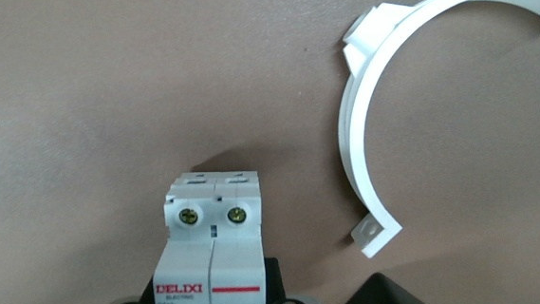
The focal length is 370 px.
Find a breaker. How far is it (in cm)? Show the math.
Pixel: (213, 276)
Edge pixels: (155, 270), (265, 270)
Span in the image = 265 - 155 = 110 px
True span: about 3.6 cm
Distance = focal length * true span / span in the image = 370 * 3.6 / 110 = 12.1 cm
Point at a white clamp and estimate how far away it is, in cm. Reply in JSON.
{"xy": [363, 113], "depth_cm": 15.1}
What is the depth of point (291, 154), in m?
0.173
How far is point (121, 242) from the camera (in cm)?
18.5
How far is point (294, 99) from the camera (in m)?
0.167
